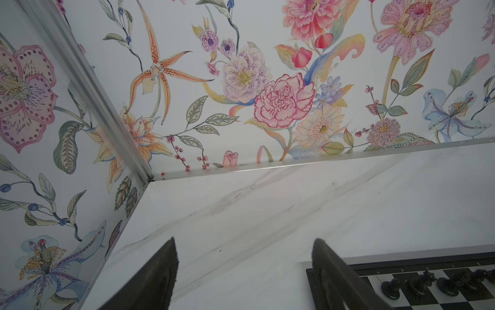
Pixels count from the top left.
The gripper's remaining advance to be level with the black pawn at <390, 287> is 7 centimetres.
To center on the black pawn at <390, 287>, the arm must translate right.
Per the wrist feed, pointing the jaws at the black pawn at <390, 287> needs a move down.
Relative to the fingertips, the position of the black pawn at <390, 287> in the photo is lower.
